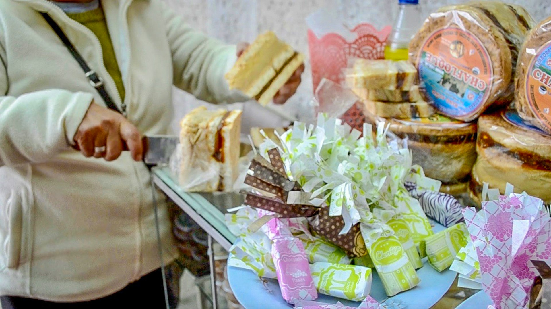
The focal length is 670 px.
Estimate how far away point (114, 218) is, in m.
1.151
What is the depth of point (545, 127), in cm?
80.6
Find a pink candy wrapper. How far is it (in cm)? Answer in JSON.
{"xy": [290, 262], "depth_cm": 73.1}
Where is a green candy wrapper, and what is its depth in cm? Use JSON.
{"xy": [389, 259], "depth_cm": 73.2}
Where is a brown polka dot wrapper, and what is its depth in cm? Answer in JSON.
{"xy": [280, 206], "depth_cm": 74.3}
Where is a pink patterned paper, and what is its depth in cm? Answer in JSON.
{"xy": [343, 51], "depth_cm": 112.4}
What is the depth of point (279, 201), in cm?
74.3
